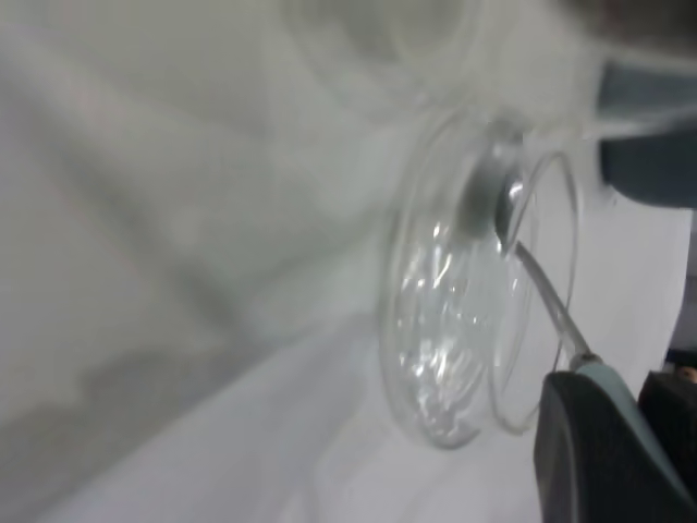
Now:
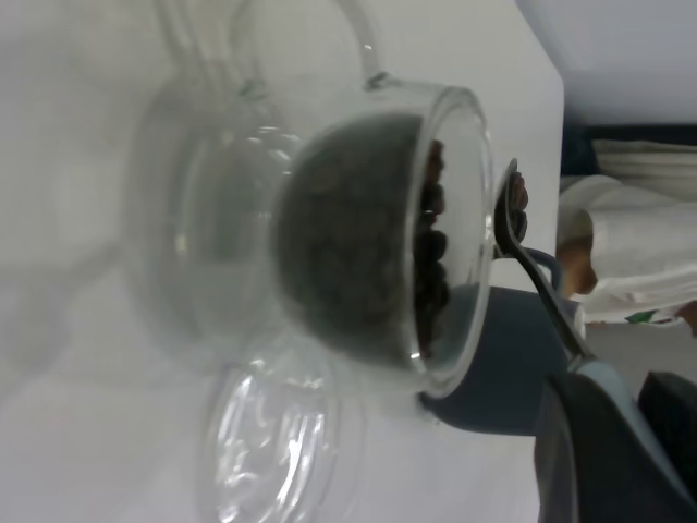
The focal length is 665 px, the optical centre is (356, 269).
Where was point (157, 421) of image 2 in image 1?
[318, 209]
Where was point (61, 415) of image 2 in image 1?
[182, 203]
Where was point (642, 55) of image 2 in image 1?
out of view
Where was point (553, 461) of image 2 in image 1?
on the gripper
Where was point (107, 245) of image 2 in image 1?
out of view
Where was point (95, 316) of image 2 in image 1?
[205, 31]
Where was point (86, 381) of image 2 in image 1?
[211, 147]
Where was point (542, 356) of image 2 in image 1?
out of view
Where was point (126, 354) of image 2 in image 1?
[263, 103]
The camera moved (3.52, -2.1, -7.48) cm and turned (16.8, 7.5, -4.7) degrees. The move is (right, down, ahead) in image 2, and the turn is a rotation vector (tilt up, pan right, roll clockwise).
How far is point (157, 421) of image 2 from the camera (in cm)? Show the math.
Match in image 1: (318, 209)
Lens distortion: small
Without the rotation = (318, 209) rotated by (-16.8, -7.5, 4.7) degrees = (225, 400)
Disparity in x = 225 - 157 = 68 px
Pixels from centre = 225 - 356 = -131 px
Depth = (focal length × move right - pixels from centre × move ahead) / disparity = (665 × 3.52 - (-131) × (-7.48)) / 68 = (2340.8 - 979.88) / 68 = 1360.92 / 68 = 20.0 cm
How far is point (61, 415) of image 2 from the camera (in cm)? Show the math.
Match in image 1: (182, 203)
Lens distortion: small
Without the rotation = (182, 203) rotated by (-16.8, -7.5, 4.7) degrees = (80, 383)
Disparity in y = 383 - 415 = -32 px
Pixels from centre = 383 - 269 = 114 px
Depth = (focal length × move down - pixels from centre × move ahead) / disparity = (665 × (-2.1) - 114 × (-7.48)) / (-32) = (-1396.5 - (-852.72)) / (-32) = -543.78 / (-32) = 17.0 cm
